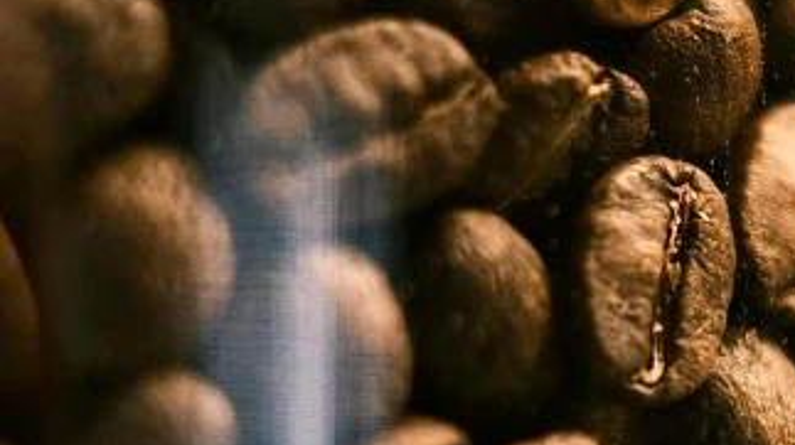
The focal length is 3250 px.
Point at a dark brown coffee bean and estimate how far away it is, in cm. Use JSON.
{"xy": [367, 119], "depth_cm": 13.0}
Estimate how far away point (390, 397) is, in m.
0.131
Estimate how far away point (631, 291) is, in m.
0.134
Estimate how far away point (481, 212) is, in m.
0.133
